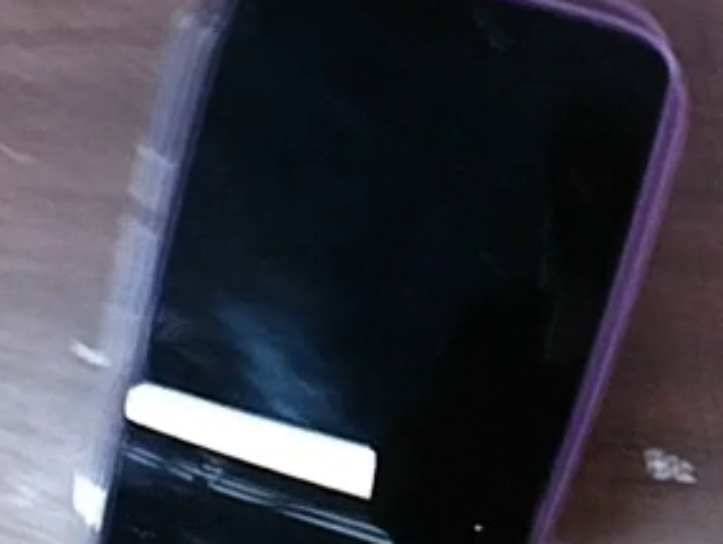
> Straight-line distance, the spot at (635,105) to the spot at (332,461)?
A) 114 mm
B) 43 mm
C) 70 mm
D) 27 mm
C
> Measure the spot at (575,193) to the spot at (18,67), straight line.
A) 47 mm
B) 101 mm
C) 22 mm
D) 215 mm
B
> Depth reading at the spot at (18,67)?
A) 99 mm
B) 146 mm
B
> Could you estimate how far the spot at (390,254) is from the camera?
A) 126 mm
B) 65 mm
A
